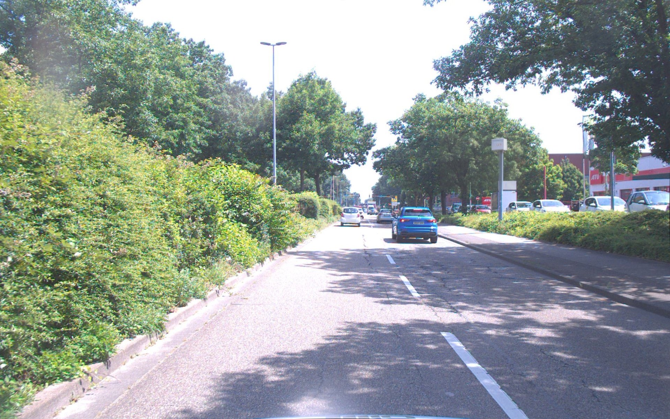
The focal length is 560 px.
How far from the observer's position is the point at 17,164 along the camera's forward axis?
4.43 metres

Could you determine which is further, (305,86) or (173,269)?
(305,86)

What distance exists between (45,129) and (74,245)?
1317 mm

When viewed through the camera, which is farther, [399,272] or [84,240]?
[399,272]

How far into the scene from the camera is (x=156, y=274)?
6.91 m

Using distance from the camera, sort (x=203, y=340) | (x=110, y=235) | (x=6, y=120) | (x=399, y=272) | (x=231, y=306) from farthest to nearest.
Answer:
(x=399, y=272)
(x=231, y=306)
(x=203, y=340)
(x=110, y=235)
(x=6, y=120)

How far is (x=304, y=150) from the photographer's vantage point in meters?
45.5

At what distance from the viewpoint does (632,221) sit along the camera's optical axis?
19224 mm

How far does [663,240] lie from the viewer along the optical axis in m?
14.6

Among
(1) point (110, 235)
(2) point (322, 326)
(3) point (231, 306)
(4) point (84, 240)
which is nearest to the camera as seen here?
(4) point (84, 240)

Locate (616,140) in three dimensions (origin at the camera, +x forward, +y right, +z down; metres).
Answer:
(18.52, 9.06, -2.06)

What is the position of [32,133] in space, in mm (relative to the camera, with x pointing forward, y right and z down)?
(4592, -2510, -562)

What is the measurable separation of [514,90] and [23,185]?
20.6 metres

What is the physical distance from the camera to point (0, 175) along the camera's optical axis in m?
4.04

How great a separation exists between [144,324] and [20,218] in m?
2.36

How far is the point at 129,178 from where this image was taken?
638 cm

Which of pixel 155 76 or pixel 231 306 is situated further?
pixel 155 76

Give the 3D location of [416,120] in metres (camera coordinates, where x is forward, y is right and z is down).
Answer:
(47.77, 6.40, -6.88)

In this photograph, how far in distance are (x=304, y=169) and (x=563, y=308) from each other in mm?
42993

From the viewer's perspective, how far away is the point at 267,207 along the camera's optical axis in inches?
633

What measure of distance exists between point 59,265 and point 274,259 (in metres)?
11.9

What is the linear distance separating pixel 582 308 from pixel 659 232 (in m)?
10.6

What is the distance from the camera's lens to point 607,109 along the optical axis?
16634mm
